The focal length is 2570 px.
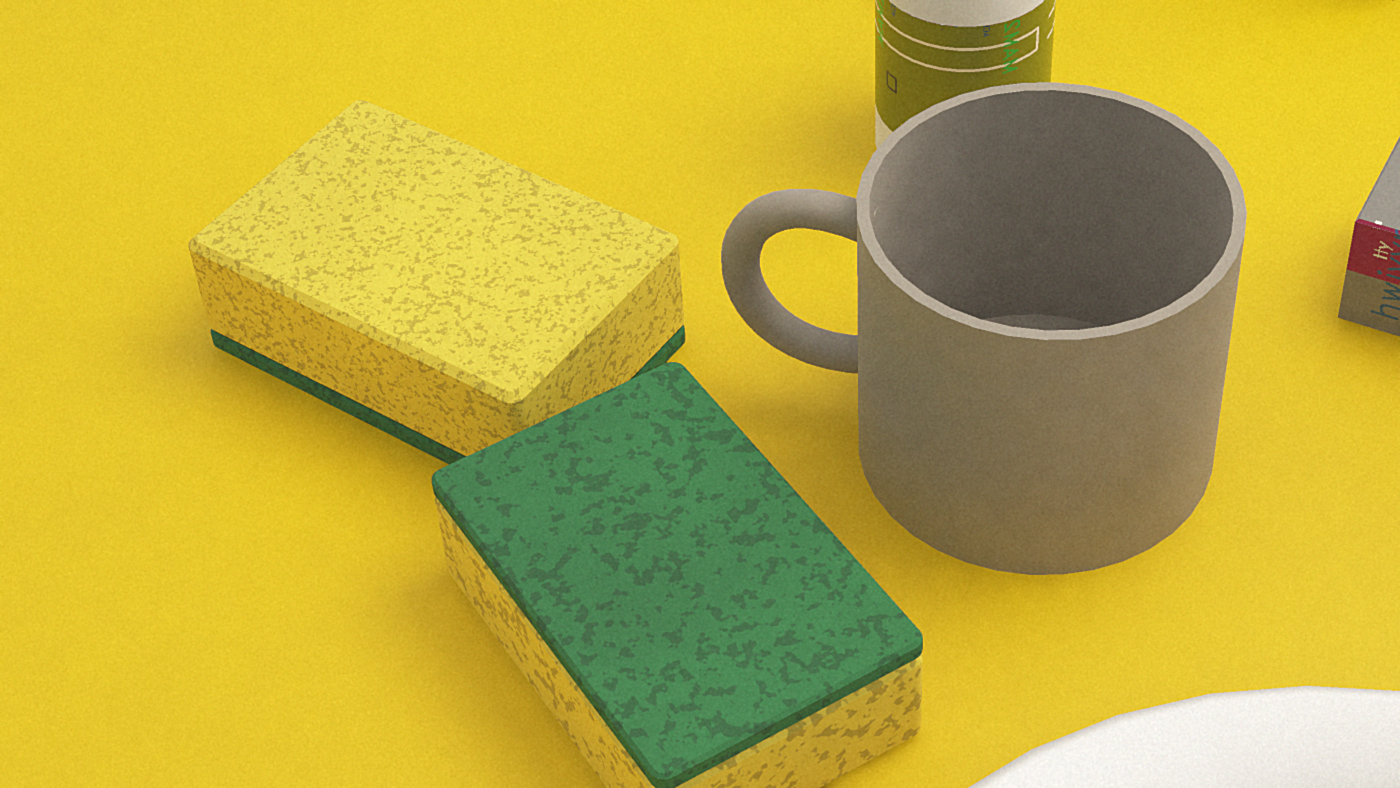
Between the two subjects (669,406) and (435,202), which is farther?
(435,202)

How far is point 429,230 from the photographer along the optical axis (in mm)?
671

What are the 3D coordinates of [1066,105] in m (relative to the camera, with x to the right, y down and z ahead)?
(0.090, -0.071, 0.635)

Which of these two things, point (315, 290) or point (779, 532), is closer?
point (779, 532)

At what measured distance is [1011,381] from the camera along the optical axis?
58.3 centimetres

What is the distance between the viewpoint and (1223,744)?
567mm

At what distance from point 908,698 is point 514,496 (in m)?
0.104

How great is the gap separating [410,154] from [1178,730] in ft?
0.859

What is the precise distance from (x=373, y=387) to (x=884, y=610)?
15.9 cm

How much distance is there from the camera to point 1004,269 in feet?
2.215

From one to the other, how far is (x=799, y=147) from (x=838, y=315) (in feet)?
0.234

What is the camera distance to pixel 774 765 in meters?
0.570

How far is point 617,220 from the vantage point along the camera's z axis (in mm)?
670

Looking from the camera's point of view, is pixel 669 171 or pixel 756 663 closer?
pixel 756 663

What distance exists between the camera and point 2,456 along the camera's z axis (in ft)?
2.214

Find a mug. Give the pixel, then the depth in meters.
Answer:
[1029, 253], 0.671 meters

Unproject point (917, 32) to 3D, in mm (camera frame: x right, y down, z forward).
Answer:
(59, -97, 693)

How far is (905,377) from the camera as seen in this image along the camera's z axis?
604mm
